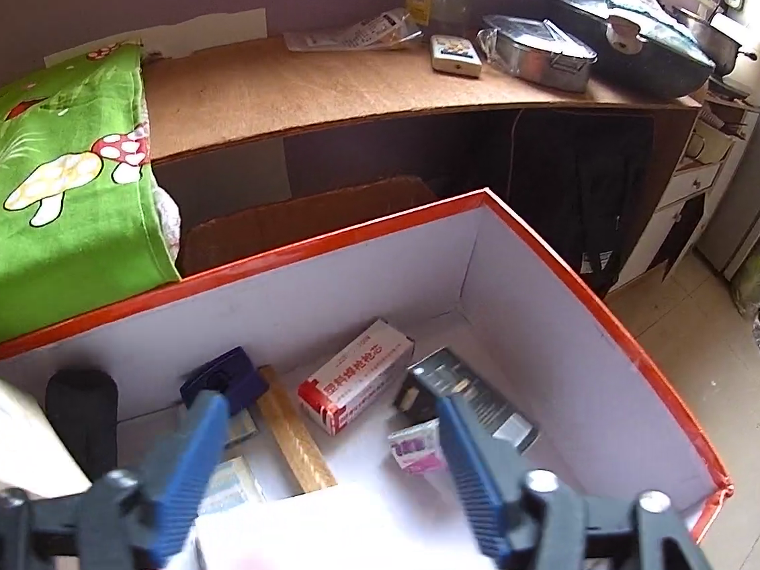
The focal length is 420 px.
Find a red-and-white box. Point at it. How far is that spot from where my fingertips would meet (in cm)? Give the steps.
Where the fingertips would meet: pixel (336, 403), depth ≈ 12.9 cm
Red-and-white box: pixel (340, 390), depth ≈ 24.3 cm
Ahead = object depth - fingertip depth = 24.3 - 12.9 = 11.4 cm
Right of the fingertips ≈ 0.3 cm
Down from the fingertips ≈ 2.4 cm
Distance = √(ahead² + right² + down²) = √(11.4² + 0.3² + 2.4²) = 11.7 cm
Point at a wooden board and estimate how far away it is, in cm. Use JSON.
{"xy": [254, 90], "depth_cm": 34.8}
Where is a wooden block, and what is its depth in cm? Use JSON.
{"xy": [299, 448], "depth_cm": 23.1}
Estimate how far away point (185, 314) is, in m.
0.208
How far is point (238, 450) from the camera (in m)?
0.243
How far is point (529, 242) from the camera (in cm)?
21.1
